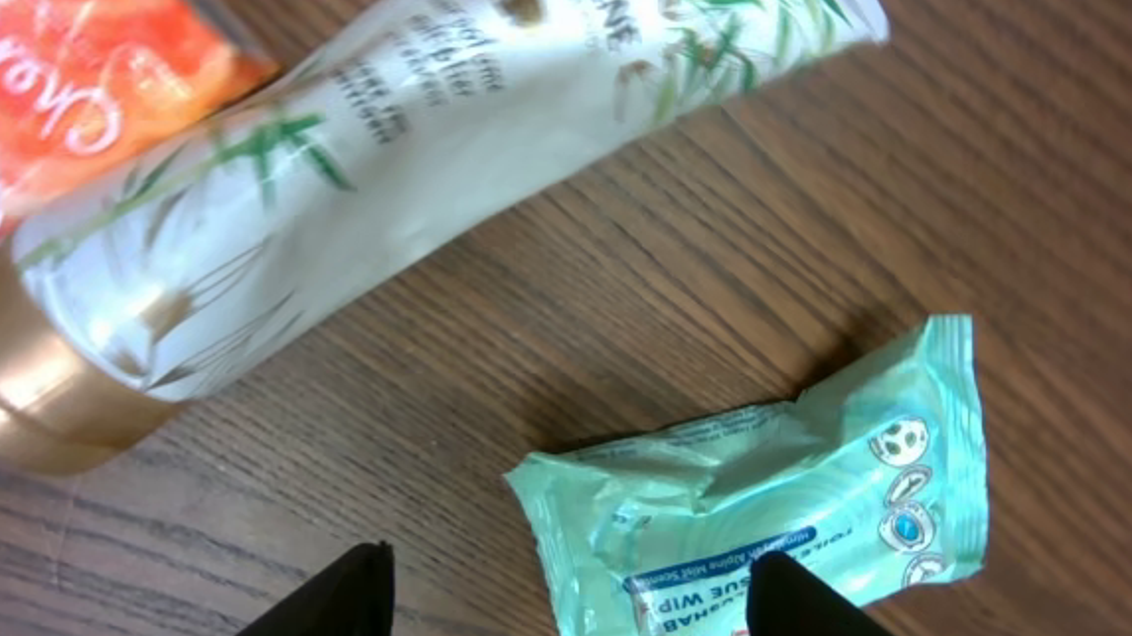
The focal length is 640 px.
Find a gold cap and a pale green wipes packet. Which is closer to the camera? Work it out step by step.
Gold cap: at (46, 378), depth ≈ 11.6 cm
Pale green wipes packet: at (777, 496), depth ≈ 16.2 cm
Compare the depths: 11.6 < 16.2
Closer: gold cap
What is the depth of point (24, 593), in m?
0.173
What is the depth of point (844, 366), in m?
0.189
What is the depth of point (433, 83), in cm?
11.9
